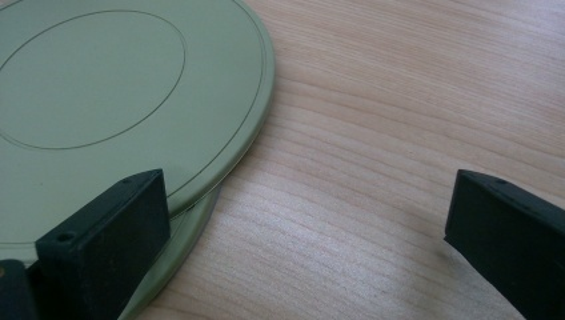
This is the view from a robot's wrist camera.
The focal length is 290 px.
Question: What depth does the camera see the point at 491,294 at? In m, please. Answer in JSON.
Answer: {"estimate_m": 0.093}

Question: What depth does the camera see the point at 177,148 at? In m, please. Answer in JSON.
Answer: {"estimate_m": 0.095}

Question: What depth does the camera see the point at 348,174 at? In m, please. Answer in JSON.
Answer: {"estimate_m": 0.114}

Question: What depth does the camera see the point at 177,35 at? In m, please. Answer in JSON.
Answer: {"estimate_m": 0.124}

